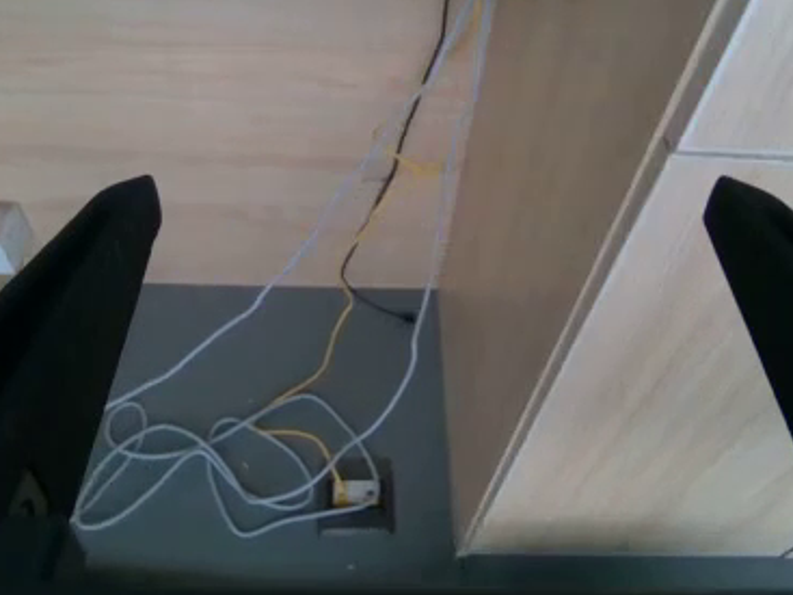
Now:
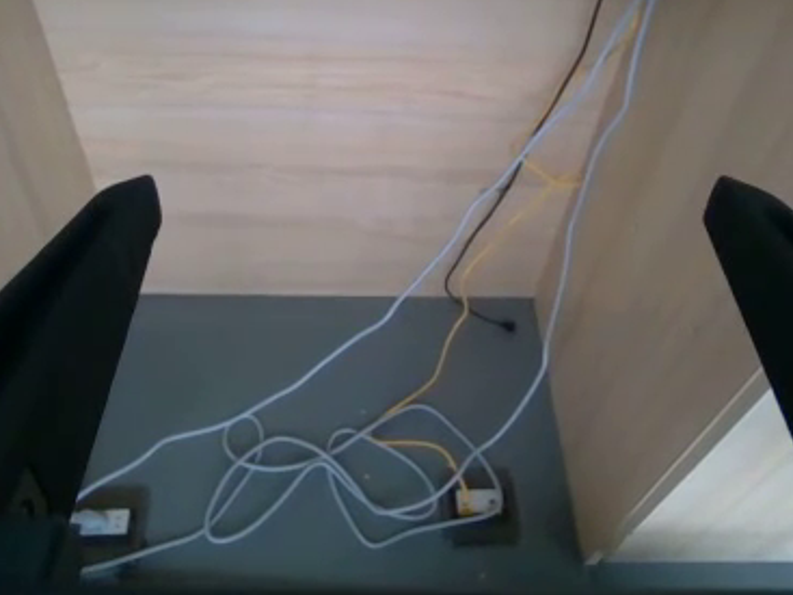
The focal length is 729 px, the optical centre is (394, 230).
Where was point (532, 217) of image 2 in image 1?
[421, 207]
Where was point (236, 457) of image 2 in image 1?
[115, 444]
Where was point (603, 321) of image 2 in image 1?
[470, 312]
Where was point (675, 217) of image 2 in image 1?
[517, 206]
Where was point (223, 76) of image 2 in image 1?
[85, 62]
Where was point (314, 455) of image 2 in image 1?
[193, 443]
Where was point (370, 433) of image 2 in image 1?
[253, 422]
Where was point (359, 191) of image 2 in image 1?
[241, 179]
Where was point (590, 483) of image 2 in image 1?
[461, 475]
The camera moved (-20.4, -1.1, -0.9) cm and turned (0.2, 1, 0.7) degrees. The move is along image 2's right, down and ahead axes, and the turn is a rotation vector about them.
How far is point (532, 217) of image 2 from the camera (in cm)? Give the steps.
Same point in image 1: (421, 207)
Lens distortion: small
With the camera's turn undone = (421, 207) rotated by (-0.2, -1, -0.7) degrees = (408, 209)
Disparity in x = 408 - 532 = -124 px
Pixels from centre = 408 - 394 = 14 px
Depth = (focal length * move right - pixels from centre * move ahead) / disparity = (729 * (-20.4) - 14 * (-0.9)) / (-124) = (-14871.6 - (-12.6)) / (-124) = -14859 / (-124) = 119.8 cm
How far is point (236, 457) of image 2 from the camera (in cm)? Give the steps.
Same point in image 1: (115, 444)
Lens distortion: small
With the camera's turn undone = (115, 444) rotated by (-0.2, -1, -0.7) degrees = (103, 452)
Disparity in x = 103 - 236 = -133 px
Pixels from centre = 103 - 394 = -291 px
Depth = (focal length * move right - pixels from centre * move ahead) / disparity = (729 * (-20.4) - (-291) * (-0.9)) / (-133) = (-14871.6 - 261.9) / (-133) = -15133.5 / (-133) = 113.8 cm
